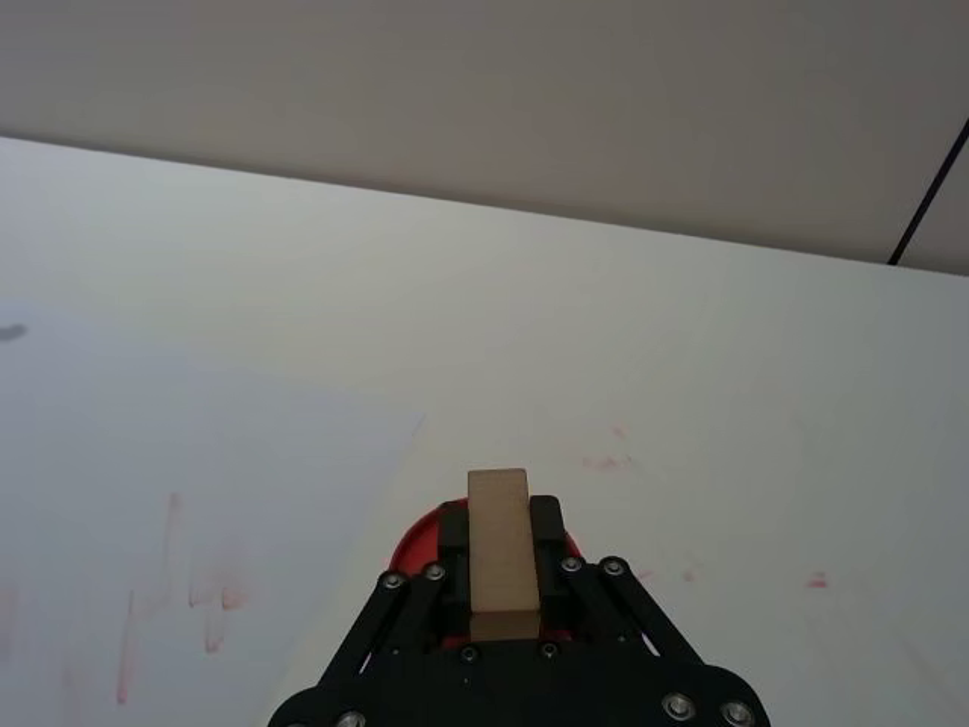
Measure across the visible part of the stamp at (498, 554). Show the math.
Actual size ≈ 1.6 cm
Endpoints: (470, 555), (534, 553)
Size in pixels = √((534 - 470)² + (555 - 553)²) = 64 px
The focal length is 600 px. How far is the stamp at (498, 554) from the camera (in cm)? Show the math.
Depth = focal length · actual size / size in pixels = 600 · 1.6 / 64 = 15.0 cm
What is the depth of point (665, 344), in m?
0.287
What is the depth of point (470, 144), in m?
0.367
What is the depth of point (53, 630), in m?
0.190
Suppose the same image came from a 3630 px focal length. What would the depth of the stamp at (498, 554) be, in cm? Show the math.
Depth = focal length · actual size / size in pixels = 3630 · 1.6 / 64 = 90.8 cm
